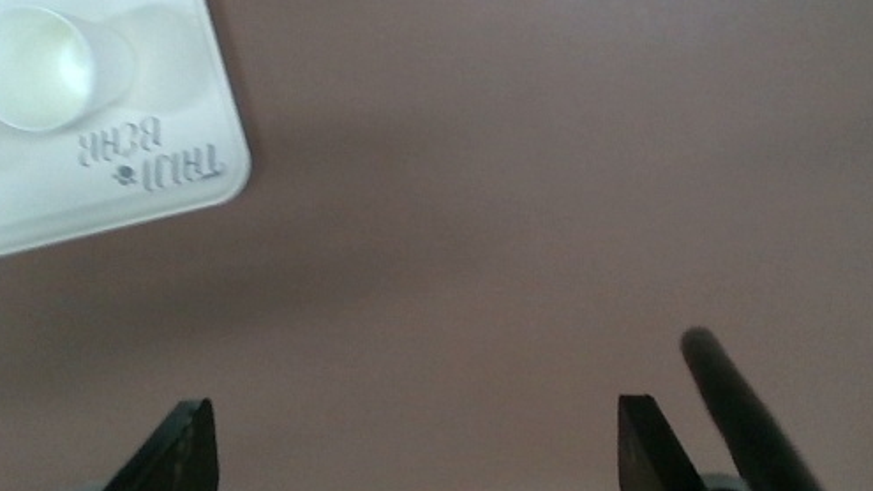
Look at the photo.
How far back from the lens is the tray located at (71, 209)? About 51.1 cm
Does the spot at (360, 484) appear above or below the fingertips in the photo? Below
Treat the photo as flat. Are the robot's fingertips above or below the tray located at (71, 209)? Below
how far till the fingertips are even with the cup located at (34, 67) About 32.6 cm
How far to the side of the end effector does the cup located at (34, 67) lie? Left: 28.5 cm
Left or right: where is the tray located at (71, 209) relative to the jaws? Left
